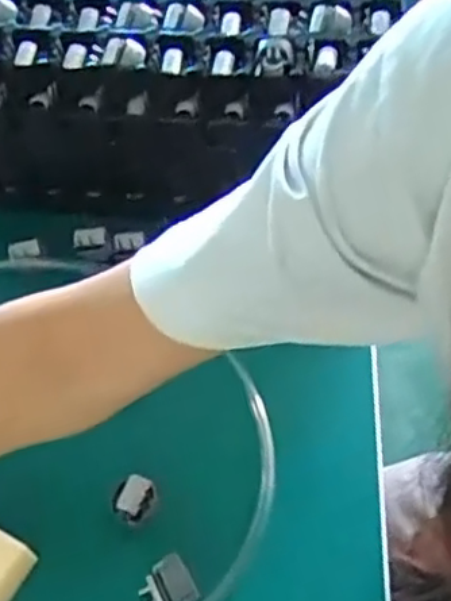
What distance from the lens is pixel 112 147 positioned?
0.55m

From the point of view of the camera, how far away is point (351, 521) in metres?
0.47

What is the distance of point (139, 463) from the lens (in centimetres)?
48.4

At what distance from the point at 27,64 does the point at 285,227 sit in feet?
0.94

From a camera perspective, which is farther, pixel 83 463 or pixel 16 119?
pixel 16 119

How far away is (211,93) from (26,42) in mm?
124

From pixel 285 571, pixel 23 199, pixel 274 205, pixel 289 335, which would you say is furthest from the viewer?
pixel 23 199

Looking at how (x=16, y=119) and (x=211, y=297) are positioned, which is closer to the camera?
(x=211, y=297)

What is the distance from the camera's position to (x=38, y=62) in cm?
51.7

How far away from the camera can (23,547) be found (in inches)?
18.37

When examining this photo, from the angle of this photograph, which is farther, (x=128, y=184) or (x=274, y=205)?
(x=128, y=184)

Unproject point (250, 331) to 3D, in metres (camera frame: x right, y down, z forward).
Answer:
(0.011, 0.013, 0.341)

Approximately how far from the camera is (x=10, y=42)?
51.7 centimetres

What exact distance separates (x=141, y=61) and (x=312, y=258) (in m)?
0.25

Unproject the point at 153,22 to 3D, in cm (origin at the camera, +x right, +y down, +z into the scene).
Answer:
(-4.7, -18.0, 52.3)

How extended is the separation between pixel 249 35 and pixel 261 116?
5.1 centimetres

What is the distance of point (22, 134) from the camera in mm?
559

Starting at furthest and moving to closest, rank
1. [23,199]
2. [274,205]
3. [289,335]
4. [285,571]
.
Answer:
1. [23,199]
2. [285,571]
3. [289,335]
4. [274,205]

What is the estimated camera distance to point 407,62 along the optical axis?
0.27 m

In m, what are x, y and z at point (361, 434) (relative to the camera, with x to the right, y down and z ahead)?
(0.081, 0.079, 0.483)

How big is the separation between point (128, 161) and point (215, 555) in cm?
26.5

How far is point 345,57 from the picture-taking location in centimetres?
49.1

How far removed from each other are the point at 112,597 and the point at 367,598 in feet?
0.47
